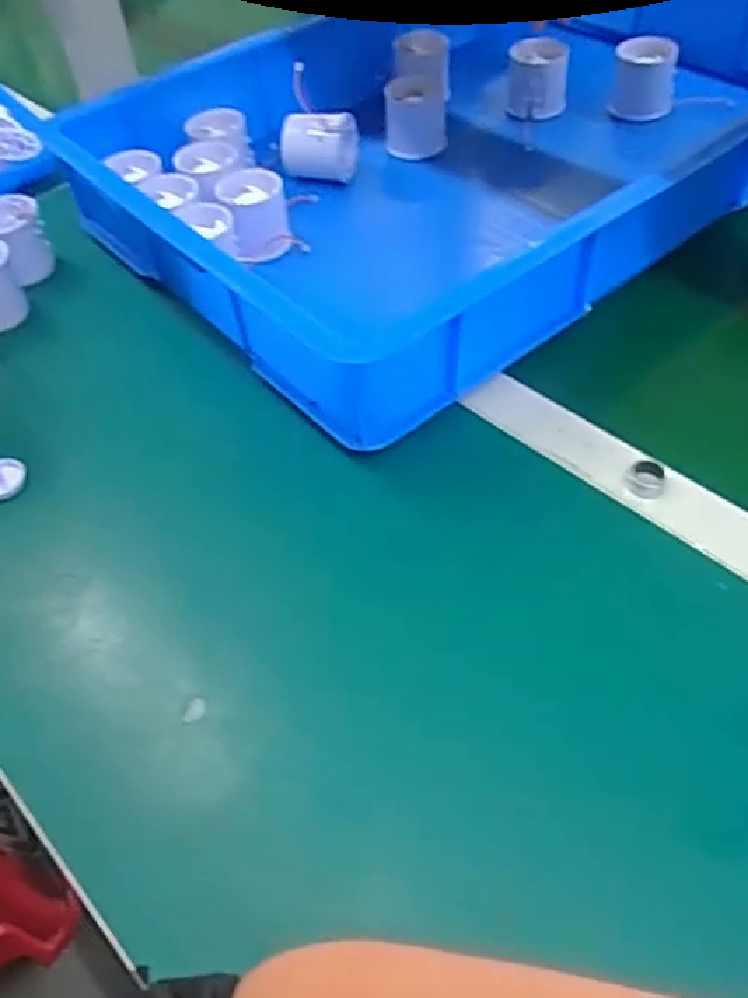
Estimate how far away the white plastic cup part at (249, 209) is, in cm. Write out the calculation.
Opposite edges: (244, 167), (262, 262)
Physical span ≈ 7.5 cm
Apparent span = √((262 - 244)² + (262 - 167)²) = 97 px
Focal length ≈ 840 px
Depth = focal length · physical span / apparent span = 840 · 7.5 / 97 = 64.9 cm
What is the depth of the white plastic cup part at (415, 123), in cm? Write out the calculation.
Opposite edges: (415, 75), (415, 161)
Physical span ≈ 7.7 cm
Apparent span = 161 - 75 = 86 px
Depth = focal length · physical span / apparent span = 840 · 7.7 / 86 = 75.2 cm
